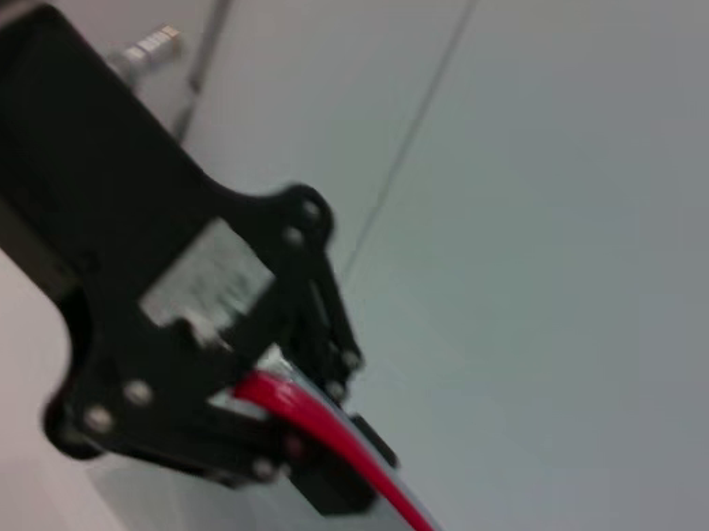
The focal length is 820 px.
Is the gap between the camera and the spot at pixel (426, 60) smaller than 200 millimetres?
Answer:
No
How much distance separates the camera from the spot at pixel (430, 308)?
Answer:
About 41.1 centimetres
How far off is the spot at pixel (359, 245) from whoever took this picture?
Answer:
About 45.3 centimetres
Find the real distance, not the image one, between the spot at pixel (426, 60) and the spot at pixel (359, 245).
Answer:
About 10.5 centimetres
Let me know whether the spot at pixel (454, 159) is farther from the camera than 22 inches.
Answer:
No
